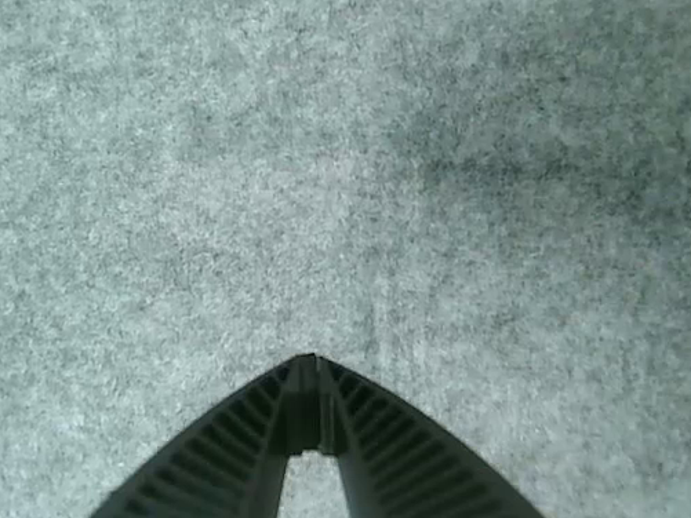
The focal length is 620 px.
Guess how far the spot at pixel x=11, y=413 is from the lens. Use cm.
22.8 cm.

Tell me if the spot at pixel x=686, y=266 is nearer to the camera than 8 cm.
No.

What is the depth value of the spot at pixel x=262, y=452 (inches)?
About 4.0 in.

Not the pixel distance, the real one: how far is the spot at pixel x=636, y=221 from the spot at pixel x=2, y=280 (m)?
Estimated: 0.212 m.

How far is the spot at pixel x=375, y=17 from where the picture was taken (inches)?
It's about 7.4 in away.

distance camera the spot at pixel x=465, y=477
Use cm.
About 9.2 cm.

